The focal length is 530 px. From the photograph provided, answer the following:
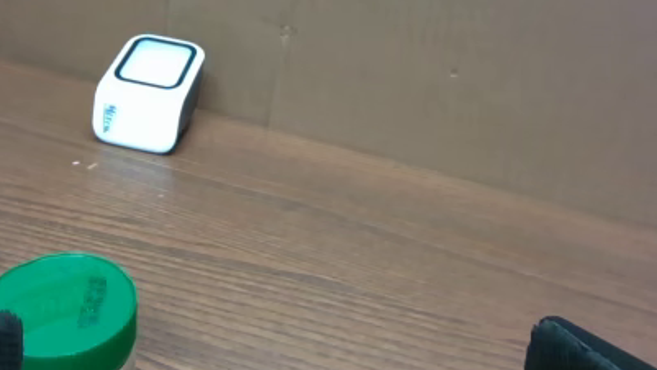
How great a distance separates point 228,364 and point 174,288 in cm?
7.3

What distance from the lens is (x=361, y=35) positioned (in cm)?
58.5

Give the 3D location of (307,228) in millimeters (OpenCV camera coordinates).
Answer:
(-20, 37, 471)

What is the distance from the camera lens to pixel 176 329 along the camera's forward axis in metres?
0.337

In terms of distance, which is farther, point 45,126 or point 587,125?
point 587,125

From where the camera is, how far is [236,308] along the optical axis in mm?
366

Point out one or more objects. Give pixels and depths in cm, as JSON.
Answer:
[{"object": "brown cardboard wall", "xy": [495, 18], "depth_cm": 55.3}]

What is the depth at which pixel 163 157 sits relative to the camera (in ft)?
1.726

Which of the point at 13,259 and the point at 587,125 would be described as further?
the point at 587,125

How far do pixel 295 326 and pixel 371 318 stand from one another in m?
0.057

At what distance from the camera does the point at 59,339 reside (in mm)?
210

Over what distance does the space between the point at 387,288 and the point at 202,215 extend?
16.5cm

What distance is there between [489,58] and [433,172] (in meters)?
0.143

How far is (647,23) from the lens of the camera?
1.738 ft

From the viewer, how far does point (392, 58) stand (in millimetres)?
590

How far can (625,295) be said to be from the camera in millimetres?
488

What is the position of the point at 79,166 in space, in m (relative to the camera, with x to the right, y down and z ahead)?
(-0.234, -0.017, 0.479)

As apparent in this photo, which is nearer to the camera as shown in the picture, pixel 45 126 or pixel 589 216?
pixel 45 126
